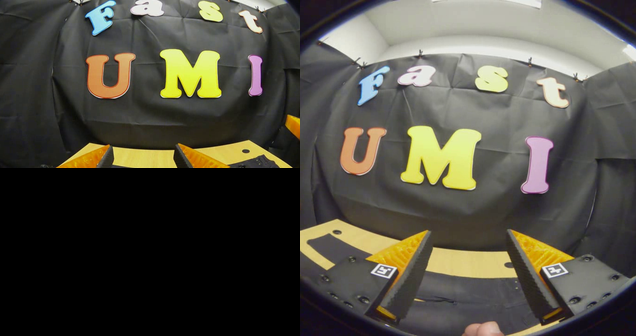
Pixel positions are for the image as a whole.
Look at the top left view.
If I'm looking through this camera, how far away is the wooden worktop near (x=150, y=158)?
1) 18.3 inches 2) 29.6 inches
1) 18.3 inches
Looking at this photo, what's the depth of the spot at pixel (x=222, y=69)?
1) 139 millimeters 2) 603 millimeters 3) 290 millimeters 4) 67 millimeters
2) 603 millimeters
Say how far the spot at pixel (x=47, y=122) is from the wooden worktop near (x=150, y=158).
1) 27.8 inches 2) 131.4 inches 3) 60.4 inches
1) 27.8 inches
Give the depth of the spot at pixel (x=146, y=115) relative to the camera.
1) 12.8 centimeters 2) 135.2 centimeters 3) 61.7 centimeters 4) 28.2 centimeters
3) 61.7 centimeters
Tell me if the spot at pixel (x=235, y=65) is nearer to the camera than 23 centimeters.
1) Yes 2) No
2) No
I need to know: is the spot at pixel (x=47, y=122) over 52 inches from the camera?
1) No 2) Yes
1) No
